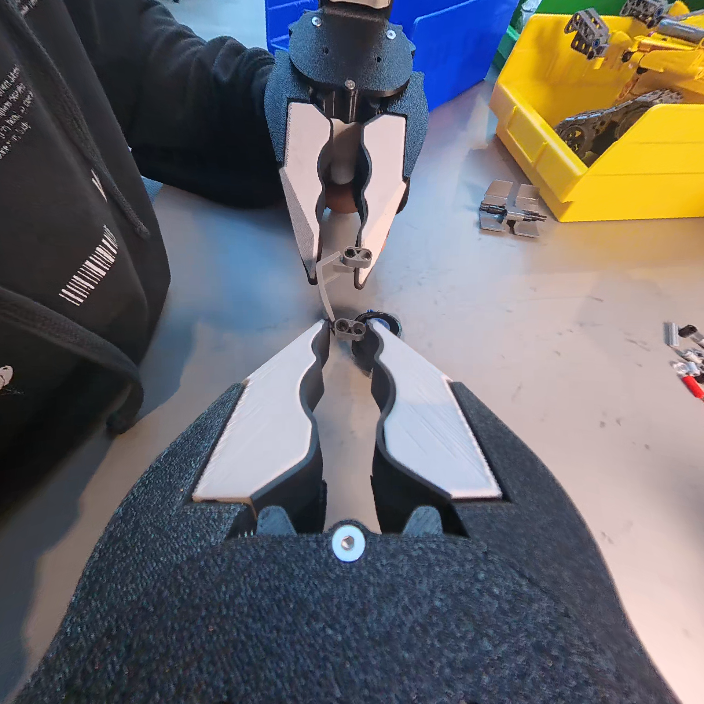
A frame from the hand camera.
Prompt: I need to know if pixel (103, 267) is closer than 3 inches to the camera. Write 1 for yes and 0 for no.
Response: 0

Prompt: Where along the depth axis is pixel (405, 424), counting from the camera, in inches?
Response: Approximately 3.1 inches.

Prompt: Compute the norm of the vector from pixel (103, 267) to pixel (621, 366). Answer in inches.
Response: Estimated: 13.7 inches.

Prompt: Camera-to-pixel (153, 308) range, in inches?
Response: The depth is 8.6 inches.

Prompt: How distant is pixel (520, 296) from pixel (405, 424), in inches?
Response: Straight line: 8.7 inches.

